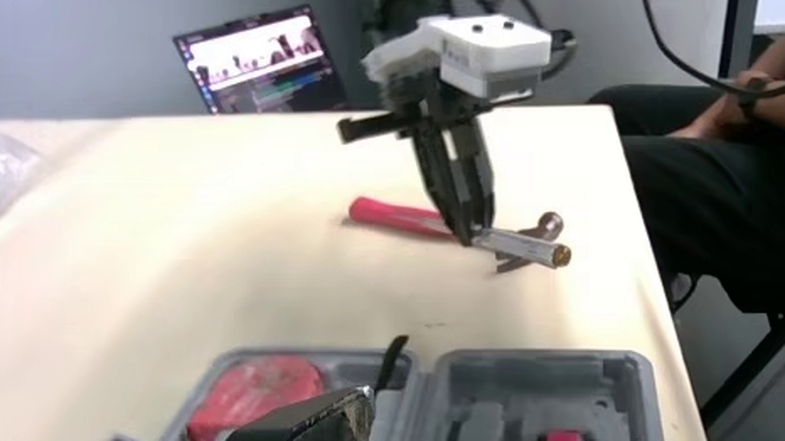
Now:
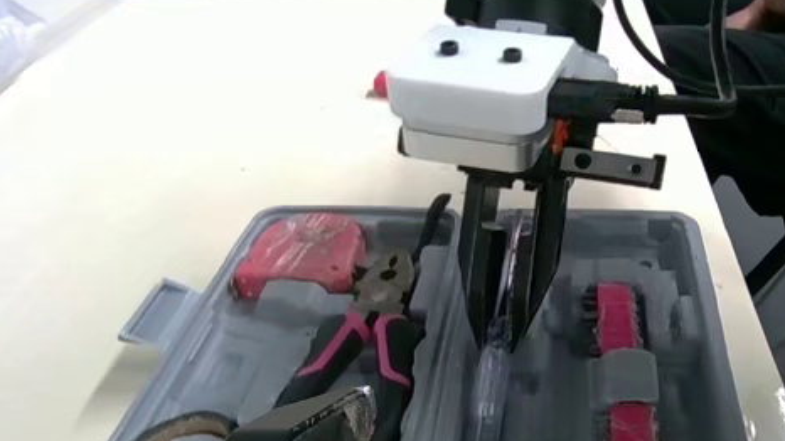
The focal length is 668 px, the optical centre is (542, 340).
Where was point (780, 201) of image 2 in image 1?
[764, 297]
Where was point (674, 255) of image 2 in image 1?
[627, 397]
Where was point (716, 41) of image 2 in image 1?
moved
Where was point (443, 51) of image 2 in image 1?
moved
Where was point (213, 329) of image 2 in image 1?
out of view
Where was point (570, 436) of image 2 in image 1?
out of view
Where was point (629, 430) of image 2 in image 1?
out of view
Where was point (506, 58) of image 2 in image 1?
moved
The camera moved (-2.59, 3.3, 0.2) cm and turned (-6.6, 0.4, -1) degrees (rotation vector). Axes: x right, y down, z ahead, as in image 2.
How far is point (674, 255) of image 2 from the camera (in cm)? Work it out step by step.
Same point in image 1: (627, 397)
Lens distortion: small
Corrected for the turn = (627, 397) rotated by (6.6, -0.4, 1) degrees = (622, 321)
Parallax in y = 321 - 255 = 66 px
Pixels from centre = 321 - 340 = -19 px
Depth = (focal length * move down - pixels from centre * move ahead) / parallax = (668 * 3.3 - (-19) * 0.2) / 66 = (2204.4 - (-3.8)) / 66 = 2208.2 / 66 = 33.5 cm
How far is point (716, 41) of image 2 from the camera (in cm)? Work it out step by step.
Same point in image 1: it moved, so can't triangulate
Depth: about 25.1 cm
